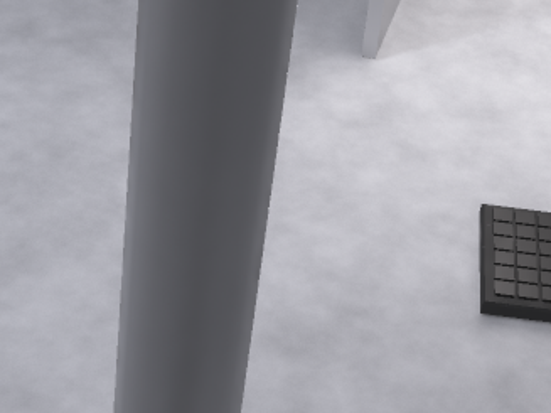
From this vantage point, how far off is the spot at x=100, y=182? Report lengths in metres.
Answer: 1.41 metres
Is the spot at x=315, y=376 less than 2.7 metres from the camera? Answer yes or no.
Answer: yes
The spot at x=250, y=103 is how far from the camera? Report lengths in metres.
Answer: 0.45 metres
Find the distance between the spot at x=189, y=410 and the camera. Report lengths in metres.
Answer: 0.53 metres
